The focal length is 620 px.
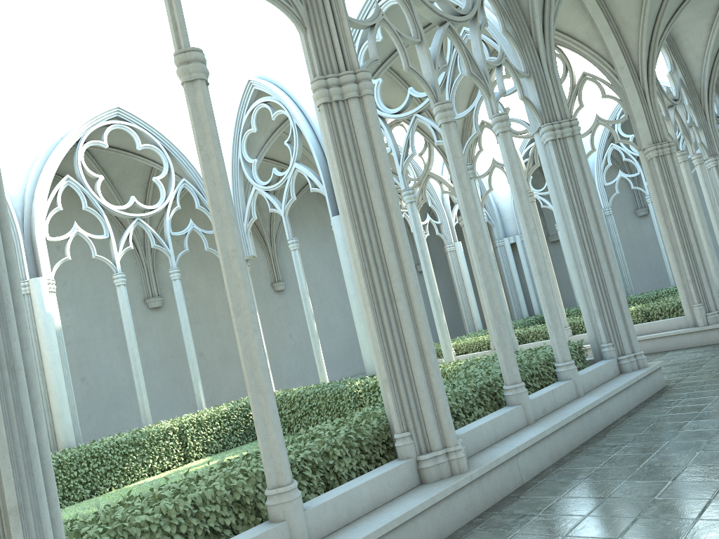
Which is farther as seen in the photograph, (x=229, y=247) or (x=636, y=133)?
(x=636, y=133)

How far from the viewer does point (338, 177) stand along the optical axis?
18.4 feet

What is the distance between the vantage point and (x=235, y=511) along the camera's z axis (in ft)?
14.8

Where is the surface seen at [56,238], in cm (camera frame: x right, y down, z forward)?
(-590, -61, 1213)

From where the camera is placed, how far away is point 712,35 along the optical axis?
15065 millimetres

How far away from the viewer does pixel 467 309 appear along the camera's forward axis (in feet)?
69.9

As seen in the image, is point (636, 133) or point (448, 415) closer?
point (448, 415)

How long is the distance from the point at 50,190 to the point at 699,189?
72.9 feet

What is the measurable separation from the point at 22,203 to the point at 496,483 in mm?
10621

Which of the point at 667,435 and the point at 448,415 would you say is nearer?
the point at 448,415

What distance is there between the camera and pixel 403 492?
5.12 metres

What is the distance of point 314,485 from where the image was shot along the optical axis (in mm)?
5005

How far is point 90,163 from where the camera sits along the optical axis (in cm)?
1572

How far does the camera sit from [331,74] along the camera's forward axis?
5.67 metres

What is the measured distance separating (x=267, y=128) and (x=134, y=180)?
451 centimetres

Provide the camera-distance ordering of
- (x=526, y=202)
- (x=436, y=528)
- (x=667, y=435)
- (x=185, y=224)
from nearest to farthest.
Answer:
(x=436, y=528), (x=667, y=435), (x=526, y=202), (x=185, y=224)

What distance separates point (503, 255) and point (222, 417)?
14.5 m

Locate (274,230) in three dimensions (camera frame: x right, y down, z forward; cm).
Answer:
(-289, -133, 2126)

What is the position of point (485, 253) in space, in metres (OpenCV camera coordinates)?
(1.40, -0.18, 6.92)

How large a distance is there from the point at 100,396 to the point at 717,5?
1789cm

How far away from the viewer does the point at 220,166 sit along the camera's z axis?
4.58m

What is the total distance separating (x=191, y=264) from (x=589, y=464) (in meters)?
15.1

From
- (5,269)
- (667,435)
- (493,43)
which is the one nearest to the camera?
(5,269)
